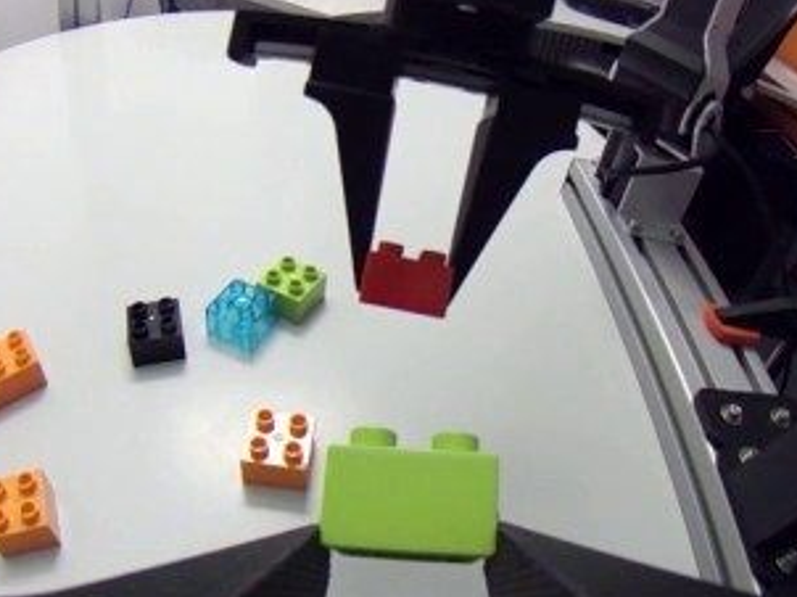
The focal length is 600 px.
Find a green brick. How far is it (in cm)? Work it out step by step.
Location: (410, 497)
Edge pixels: (320, 487), (496, 502)
Apparent span = sqrt((496 - 320)^2 + (502 - 487)^2) = 177 px
Real span: about 3.3 cm
Distance from the camera = focal length * real span / apparent span = 600 * 3.3 / 177 = 11.2 cm
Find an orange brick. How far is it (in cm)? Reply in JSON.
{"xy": [278, 445], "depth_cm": 27.1}
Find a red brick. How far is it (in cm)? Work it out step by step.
Location: (407, 276)
Edge pixels: (366, 270), (449, 287)
Apparent span = sqrt((449 - 366)^2 + (287 - 270)^2) = 85 px
Real span: about 3.0 cm
Distance from the camera = focal length * real span / apparent span = 600 * 3.0 / 85 = 21.2 cm
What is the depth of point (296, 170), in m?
0.474
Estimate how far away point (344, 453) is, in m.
0.111
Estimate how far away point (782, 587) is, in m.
0.222
